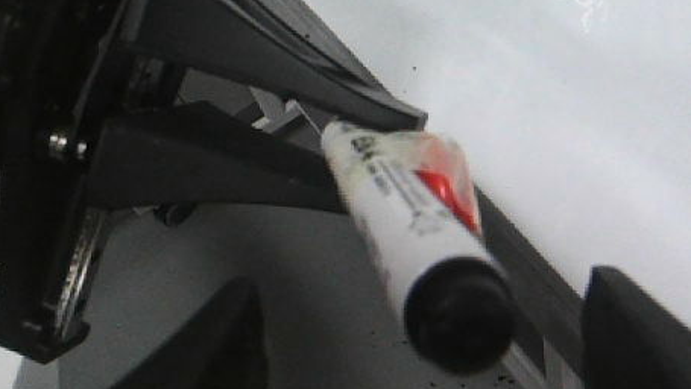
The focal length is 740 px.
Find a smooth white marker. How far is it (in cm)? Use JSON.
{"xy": [448, 295], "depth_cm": 9.9}
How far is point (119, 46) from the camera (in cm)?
18.4
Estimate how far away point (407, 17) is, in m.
0.321
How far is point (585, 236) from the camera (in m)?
0.259
